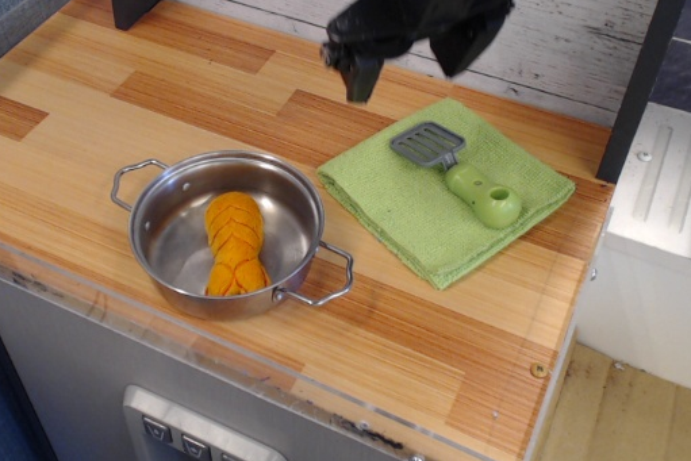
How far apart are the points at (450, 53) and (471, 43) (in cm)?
2.3
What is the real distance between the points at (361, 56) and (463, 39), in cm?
6.7
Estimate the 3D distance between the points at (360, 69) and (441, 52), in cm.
7.9
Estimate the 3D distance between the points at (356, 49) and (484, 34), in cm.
6.8
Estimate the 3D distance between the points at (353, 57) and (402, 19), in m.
0.028
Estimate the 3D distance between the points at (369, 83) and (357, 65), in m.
0.022
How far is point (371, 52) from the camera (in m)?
0.382
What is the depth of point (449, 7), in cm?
36.5
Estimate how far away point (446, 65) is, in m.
0.442
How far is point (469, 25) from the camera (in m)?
0.406
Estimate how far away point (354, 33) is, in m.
0.367
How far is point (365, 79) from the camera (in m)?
0.393
